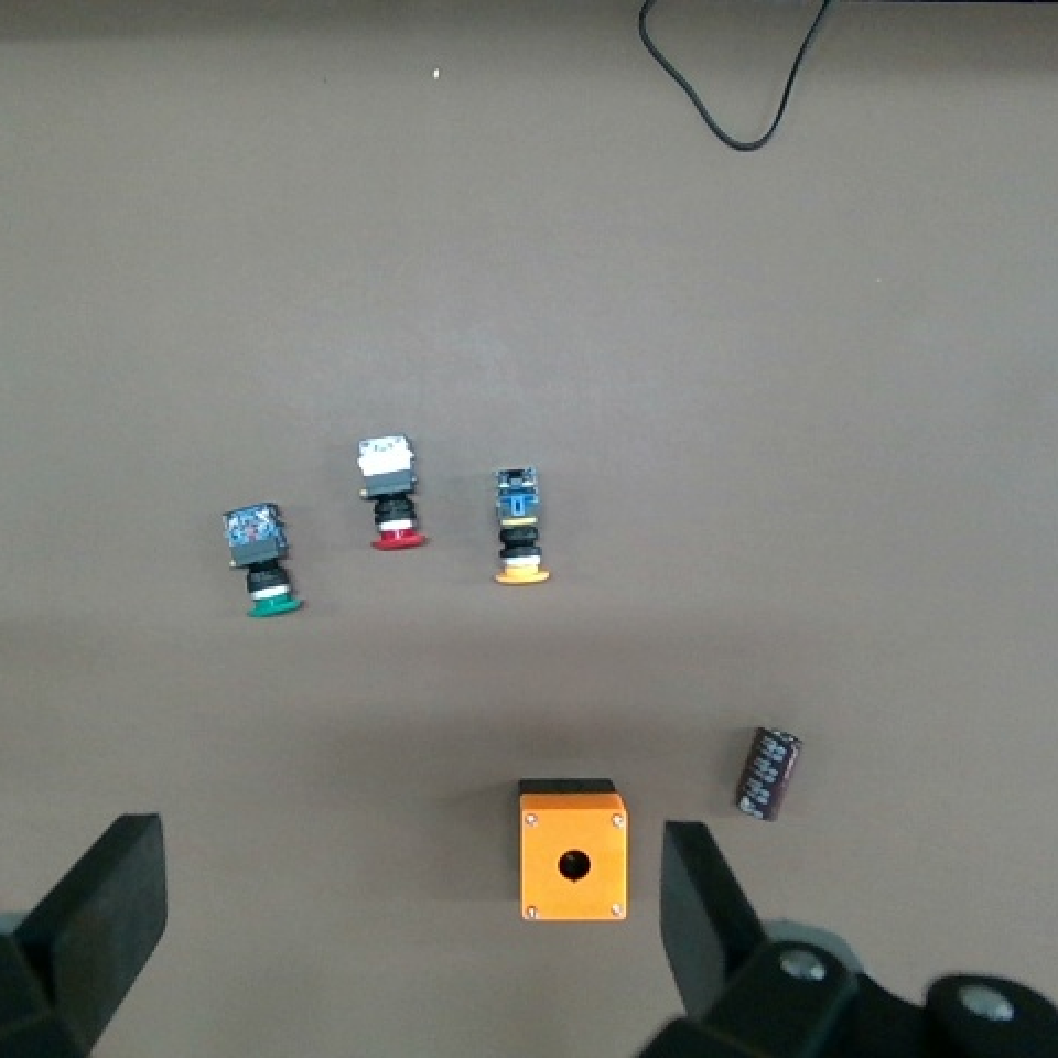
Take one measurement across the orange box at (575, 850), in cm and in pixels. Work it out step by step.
Actual span ~ 7.2 cm
Endpoints: (521, 850), (627, 850)
Span in the image = 627 - 521 = 106 px
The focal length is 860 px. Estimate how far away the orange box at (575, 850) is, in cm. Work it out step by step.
Depth = focal length * actual span / span in the image = 860 * 7.2 / 106 = 58.4 cm
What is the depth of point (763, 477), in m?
0.625
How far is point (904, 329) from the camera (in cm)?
61.7
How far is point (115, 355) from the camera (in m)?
0.625
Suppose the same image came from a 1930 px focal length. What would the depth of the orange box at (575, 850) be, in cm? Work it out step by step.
Depth = focal length * actual span / span in the image = 1930 * 7.2 / 106 = 131.1 cm
